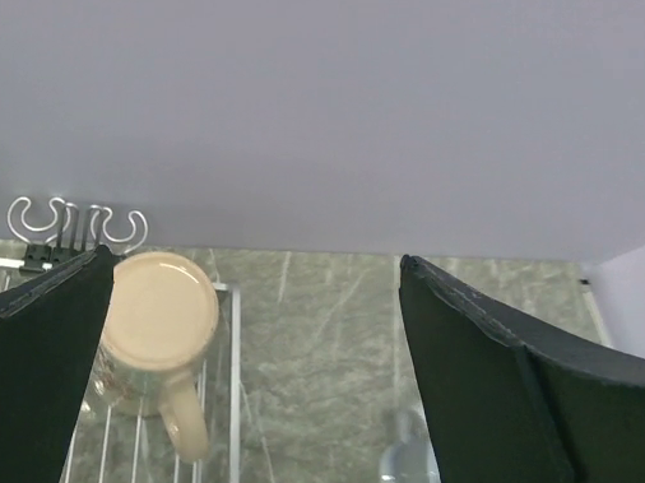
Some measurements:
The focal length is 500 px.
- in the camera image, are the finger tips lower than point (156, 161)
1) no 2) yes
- 2
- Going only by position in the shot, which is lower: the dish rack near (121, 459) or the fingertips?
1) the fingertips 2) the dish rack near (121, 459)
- 2
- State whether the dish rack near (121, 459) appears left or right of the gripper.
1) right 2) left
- 2
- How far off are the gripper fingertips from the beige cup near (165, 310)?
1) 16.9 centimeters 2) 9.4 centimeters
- 1
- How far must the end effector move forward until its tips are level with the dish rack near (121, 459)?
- 1.7 centimeters.
